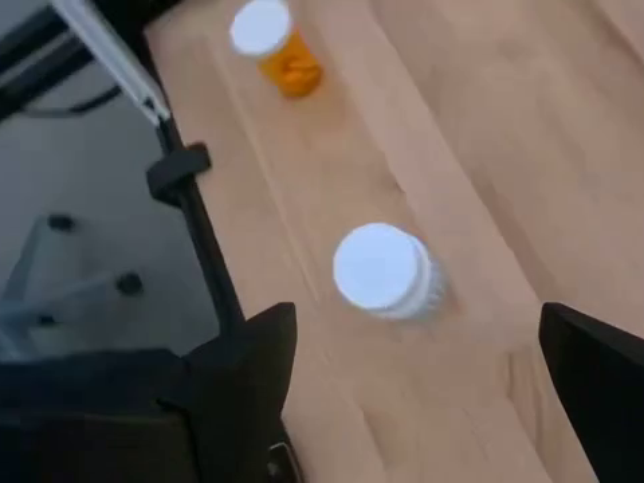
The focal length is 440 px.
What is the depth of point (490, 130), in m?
0.311
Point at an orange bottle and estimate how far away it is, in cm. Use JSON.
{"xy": [278, 48], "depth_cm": 30.1}
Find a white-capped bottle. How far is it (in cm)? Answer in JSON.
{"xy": [384, 273], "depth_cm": 21.3}
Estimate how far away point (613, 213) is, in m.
0.278
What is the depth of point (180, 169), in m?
0.365
